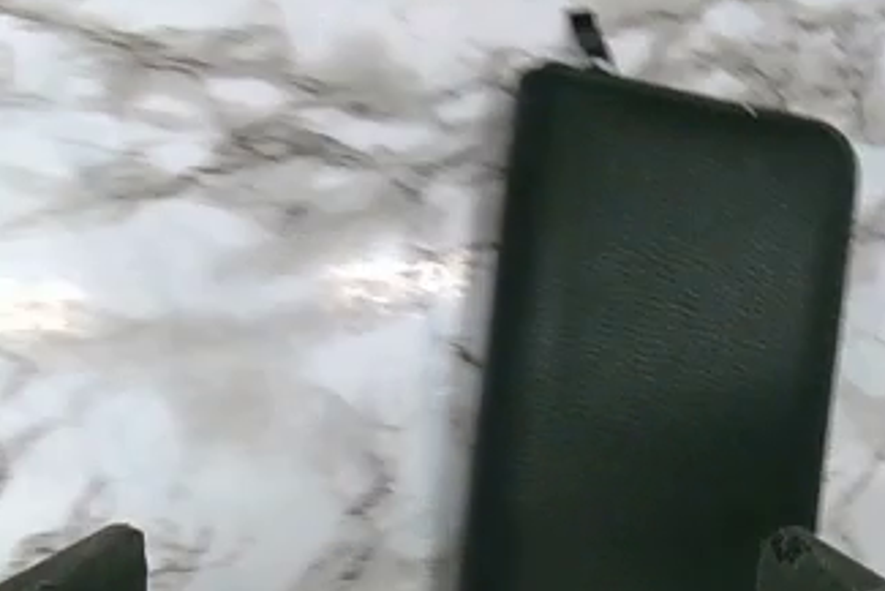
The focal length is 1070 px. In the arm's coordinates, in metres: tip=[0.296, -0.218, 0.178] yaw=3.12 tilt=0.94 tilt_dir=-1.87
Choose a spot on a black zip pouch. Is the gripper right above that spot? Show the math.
Black zip pouch: pixel (676, 221)
Spot straight below the gripper: (280, 493)
Gap right in the picture ≈ 0.111 m
Gap up in the picture ≈ 0.078 m
Picture right, in the arm's axes = (cos(yaw), sin(yaw)) = (cos(3.12), sin(3.12)) = (-1.000, 0.022)
Picture up, in the arm's axes = (-sin(yaw), cos(yaw)) = (-0.022, -1.000)
Move = gap right * picture right + gap up * picture up = 0.111 * (-1.000, 0.022) + 0.078 * (-0.022, -1.000) = (-0.113, -0.076) m
Target = tip + move = (0.296, -0.218) + (-0.113, -0.076) = (0.183, -0.294) m
Length of the move = sqrt((-0.113)^2 + (-0.076)^2) = 0.136 m
Lined up (within 0.02 m)? 0.136 >= 0.02, so no
